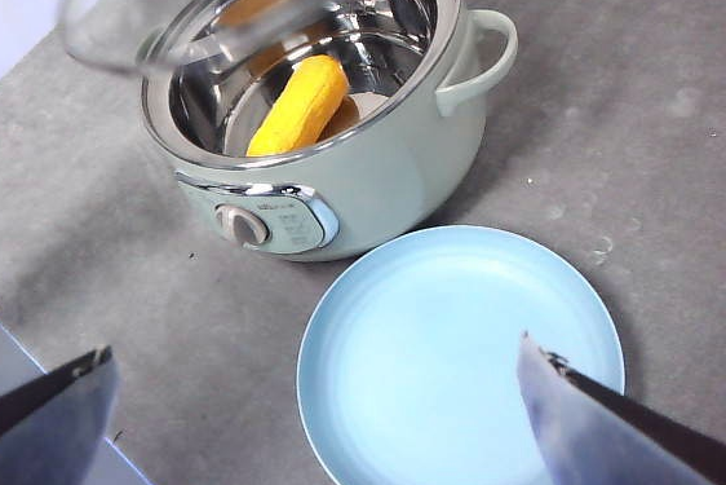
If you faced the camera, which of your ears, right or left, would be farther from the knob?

left

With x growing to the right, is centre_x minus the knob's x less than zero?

no

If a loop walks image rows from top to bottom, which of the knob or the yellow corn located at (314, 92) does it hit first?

the yellow corn

